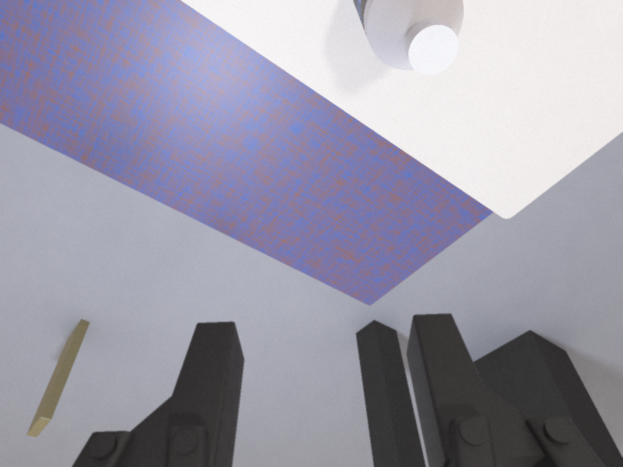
(1) Which is nearer to us in this shot, the point at column 551, row 380 or the bottle located at column 413, row 32?
Solution: Going with the bottle located at column 413, row 32.
(2) The point at column 564, row 311 — depth?
Solution: Roughly 2.27 meters.
(3) I'm checking: the point at column 298, row 152 further than 0.33 meters from the camera?
Solution: yes
(4) Give me the depth of the point at column 346, row 329.
Solution: Around 2.30 meters.
(5) For this image, determine the depth of the point at column 47, row 150.
Solution: The depth is 1.53 meters.
(6) Tell me the distance between the camera and the point at column 93, row 348.
Solution: Looks like 2.33 meters.
